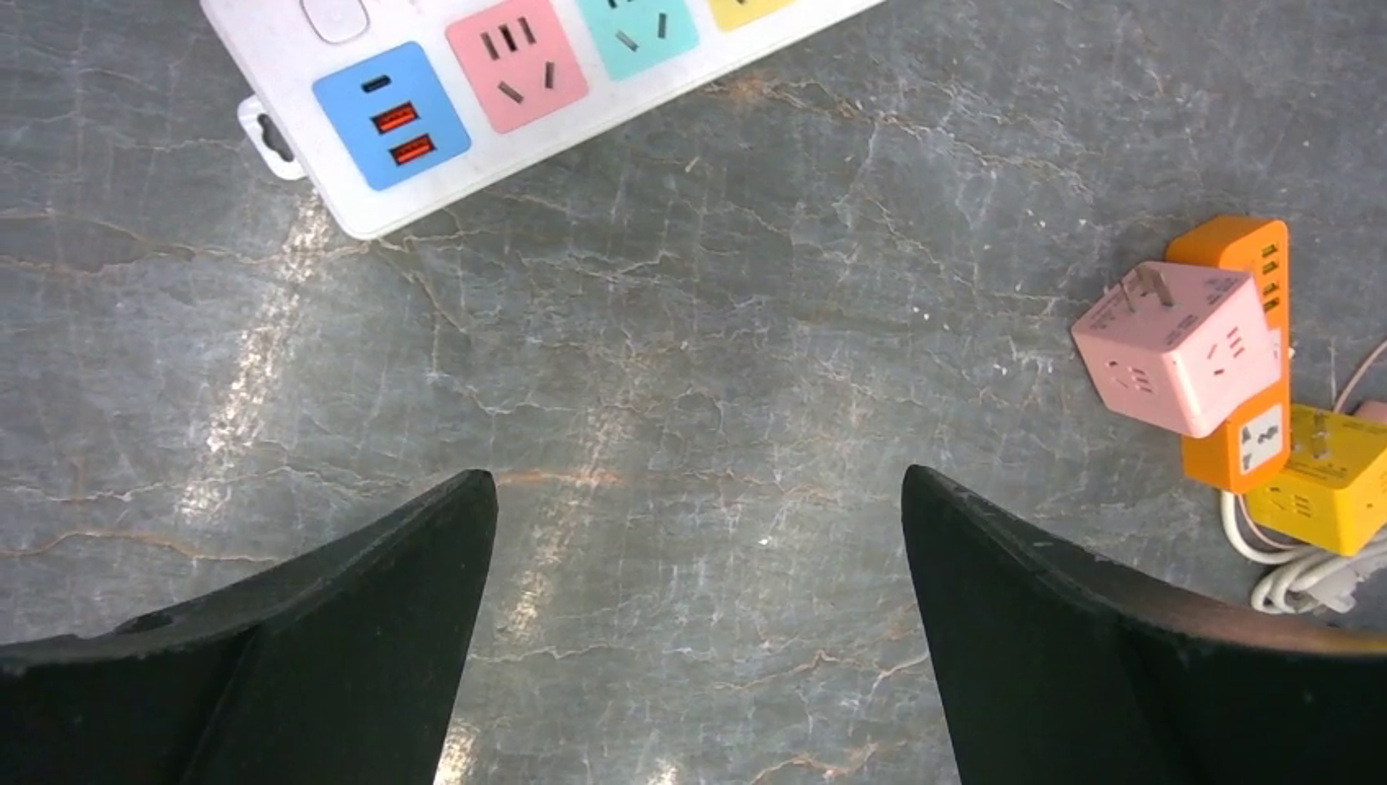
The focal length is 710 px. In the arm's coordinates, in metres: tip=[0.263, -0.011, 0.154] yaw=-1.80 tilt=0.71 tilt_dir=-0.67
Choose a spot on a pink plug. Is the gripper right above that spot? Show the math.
Pink plug: pixel (1171, 336)
Spot straight below the gripper: (572, 356)
Gap right in the picture ≈ 0.269 m
Gap up in the picture ≈ -0.001 m
Picture right, in the arm's axes = (cos(yaw), sin(yaw)) = (cos(-1.80), sin(-1.80)) = (-0.227, -0.974)
Picture up, in the arm's axes = (-sin(yaw), cos(yaw)) = (0.974, -0.227)
Move = gap right × picture right + gap up × picture up = 0.269 × (-0.227, -0.974) + (-0.001) × (0.974, -0.227) = (-0.062, -0.262) m
Goal = tip + move = (0.263, -0.011) + (-0.062, -0.262) = (0.201, -0.273) m
Distance to move = √((-0.062)² + (-0.262)²) = 0.269 m
Lined up (within 0.02 m)? 0.269 ≥ 0.02, so no
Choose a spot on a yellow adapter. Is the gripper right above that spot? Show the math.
Yellow adapter: pixel (1322, 502)
Spot straight below the gripper: (572, 356)
Gap right in the picture ≈ 0.424 m
Gap up in the picture ≈ -0.111 m
Picture right, in the arm's axes = (cos(yaw), sin(yaw)) = (cos(-1.80), sin(-1.80)) = (-0.227, -0.974)
Picture up, in the arm's axes = (-sin(yaw), cos(yaw)) = (0.974, -0.227)
Move = gap right × picture right + gap up × picture up = 0.424 × (-0.227, -0.974) + (-0.111) × (0.974, -0.227) = (-0.204, -0.388) m
Goal = tip + move = (0.263, -0.011) + (-0.204, -0.388) = (0.059, -0.399) m
Distance to move = √((-0.204)² + (-0.388)²) = 0.438 m
Lined up (within 0.02 m)? 0.438 ≥ 0.02, so no
